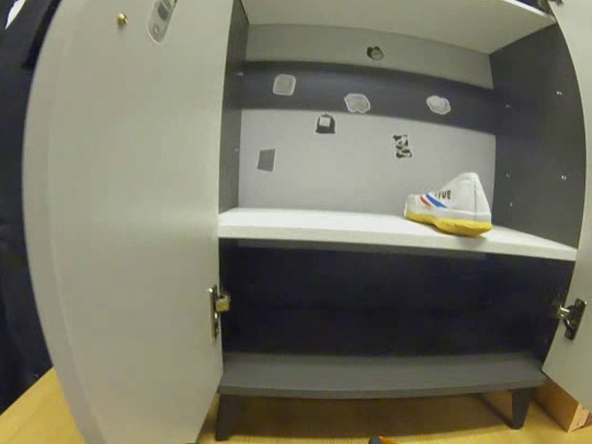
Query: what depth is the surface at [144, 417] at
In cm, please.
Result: 16.6
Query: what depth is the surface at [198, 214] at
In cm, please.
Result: 30.7
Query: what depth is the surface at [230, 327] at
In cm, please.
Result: 50.7
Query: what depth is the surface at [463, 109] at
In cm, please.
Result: 64.5
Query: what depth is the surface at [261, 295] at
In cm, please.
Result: 62.2
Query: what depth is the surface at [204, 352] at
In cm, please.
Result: 31.1
